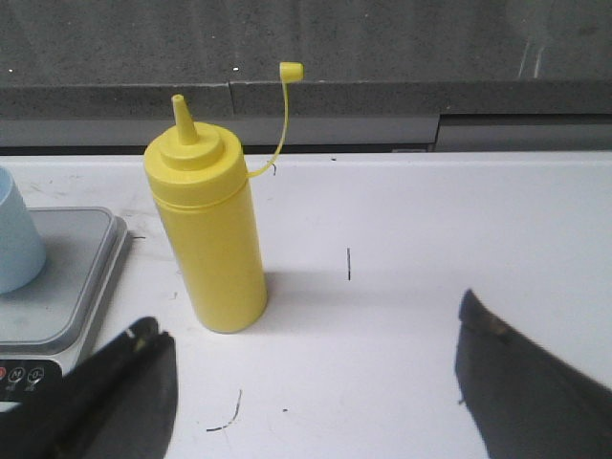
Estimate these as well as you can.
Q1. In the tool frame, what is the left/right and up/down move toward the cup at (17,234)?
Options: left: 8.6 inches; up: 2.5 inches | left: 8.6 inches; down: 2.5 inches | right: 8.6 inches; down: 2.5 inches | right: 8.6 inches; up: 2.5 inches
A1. left: 8.6 inches; down: 2.5 inches

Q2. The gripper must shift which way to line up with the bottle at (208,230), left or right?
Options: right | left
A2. left

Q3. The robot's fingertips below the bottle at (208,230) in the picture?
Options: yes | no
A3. yes

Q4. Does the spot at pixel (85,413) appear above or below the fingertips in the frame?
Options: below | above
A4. below

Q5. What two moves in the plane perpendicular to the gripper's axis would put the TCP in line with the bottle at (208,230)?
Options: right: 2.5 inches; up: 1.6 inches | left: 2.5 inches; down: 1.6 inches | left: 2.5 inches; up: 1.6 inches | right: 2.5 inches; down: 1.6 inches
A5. left: 2.5 inches; down: 1.6 inches

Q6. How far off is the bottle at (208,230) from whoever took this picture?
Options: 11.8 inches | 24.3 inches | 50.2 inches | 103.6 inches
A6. 11.8 inches

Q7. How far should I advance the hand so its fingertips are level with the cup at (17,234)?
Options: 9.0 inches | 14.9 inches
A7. 9.0 inches

